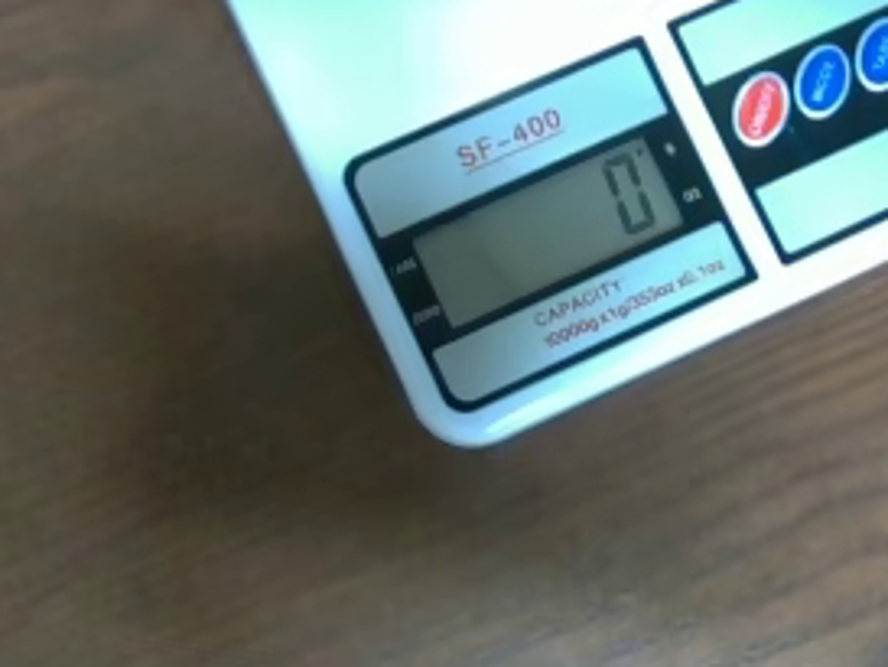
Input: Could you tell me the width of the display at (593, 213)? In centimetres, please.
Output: 2.0
